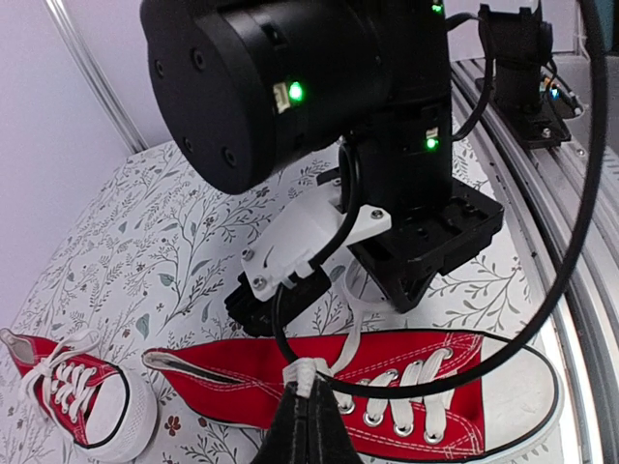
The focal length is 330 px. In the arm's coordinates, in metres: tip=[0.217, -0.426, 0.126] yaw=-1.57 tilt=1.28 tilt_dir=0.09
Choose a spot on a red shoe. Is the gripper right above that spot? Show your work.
Red shoe: at (499, 416)
Where the gripper would land: (365, 446)
Gap right in the picture ≈ 0.074 m
Gap up in the picture ≈ -0.005 m, after correcting for the viewing angle (in raw pixels, the point is above the landing spot)
Picture right, in the arm's axes = (cos(yaw), sin(yaw)) = (cos(-1.57), sin(-1.57)) = (0.001, -1.000)
Picture up, in the arm's axes = (-sin(yaw), cos(yaw)) = (1.000, 0.001)
Move = gap right · picture right + gap up · picture up = 0.074 · (0.001, -1.000) + (-0.005) · (1.000, 0.001) = (-0.005, -0.074) m
Goal = tip + move = (0.217, -0.426) + (-0.005, -0.074) = (0.212, -0.500) m
Distance to move = √((-0.005)² + (-0.074)²) = 0.074 m
Lined up (within 0.02 m)? 0.074 ≥ 0.02, so no
